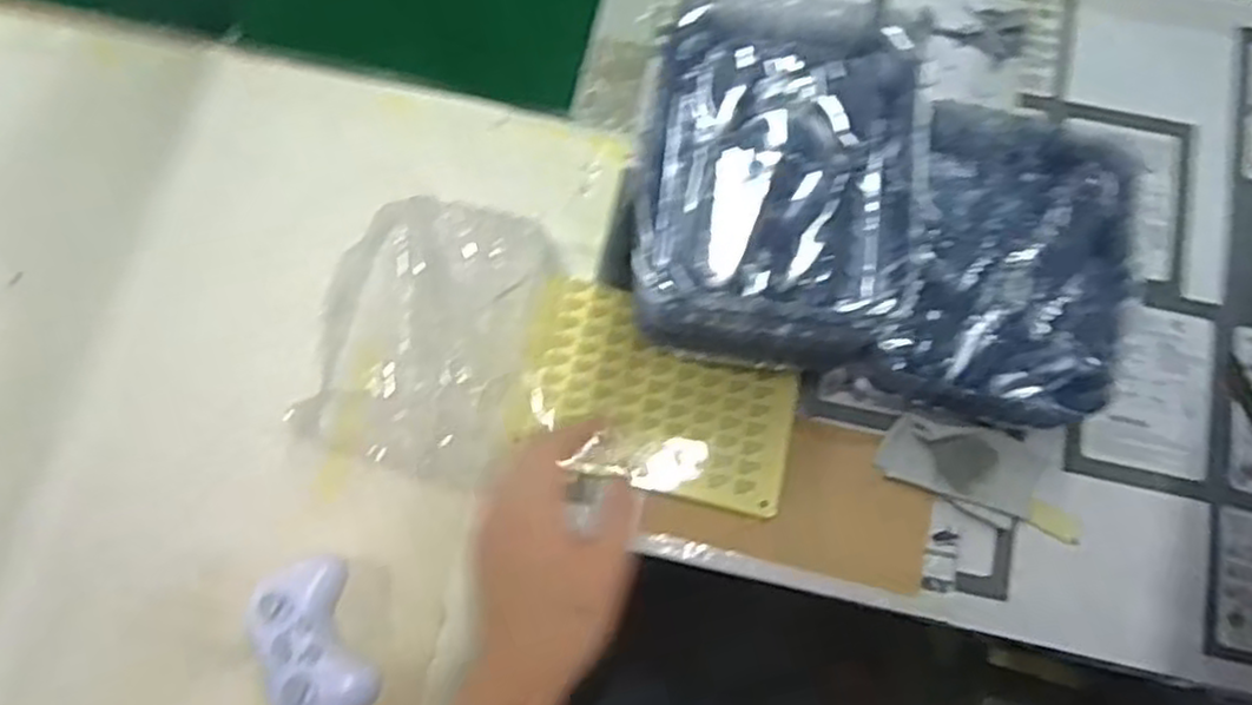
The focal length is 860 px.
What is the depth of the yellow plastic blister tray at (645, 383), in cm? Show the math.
Opposite edges: (528, 336), (785, 460)
Real size ~ 21.8 cm
Size in pixels = sqrt((785 - 528)**2 + (460 - 336)**2) = 285 px
Distance = focal length * real size / size in pixels = 860 * 21.8 / 285 = 65.8 cm
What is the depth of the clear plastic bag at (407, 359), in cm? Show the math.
Opposite edges: (467, 203), (387, 465)
Real size ~ 20.4 cm
Size in pixels = sqrt((467 - 387)**2 + (465 - 203)**2) = 274 px
Distance = focal length * real size / size in pixels = 860 * 20.4 / 274 = 64.0 cm
